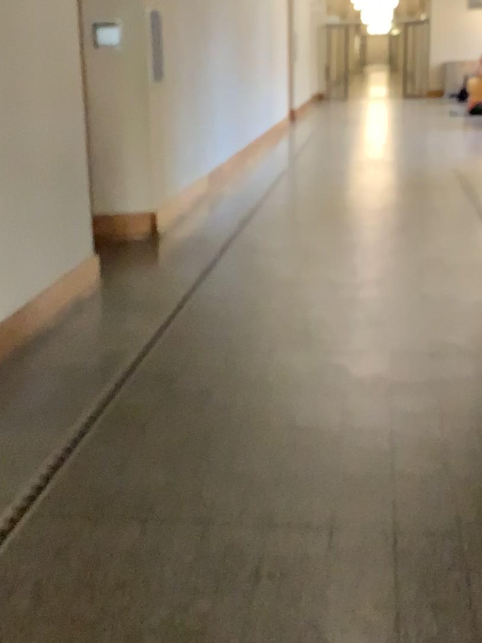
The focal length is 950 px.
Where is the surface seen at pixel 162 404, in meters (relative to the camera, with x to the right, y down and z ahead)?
(-0.34, 0.36, 4.12)

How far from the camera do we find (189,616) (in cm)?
260

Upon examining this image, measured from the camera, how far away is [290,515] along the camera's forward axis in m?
3.14

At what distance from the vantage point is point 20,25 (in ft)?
16.1

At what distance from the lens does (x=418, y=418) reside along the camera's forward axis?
153 inches

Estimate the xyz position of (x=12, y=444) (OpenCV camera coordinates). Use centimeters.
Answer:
(-89, 48, 373)

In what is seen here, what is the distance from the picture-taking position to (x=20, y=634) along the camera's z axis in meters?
2.54

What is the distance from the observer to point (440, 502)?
3200 millimetres

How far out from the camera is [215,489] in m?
3.35

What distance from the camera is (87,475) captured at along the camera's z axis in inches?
136

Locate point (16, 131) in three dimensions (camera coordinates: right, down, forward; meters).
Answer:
(-1.16, -0.98, 4.87)

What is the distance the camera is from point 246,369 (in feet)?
14.8
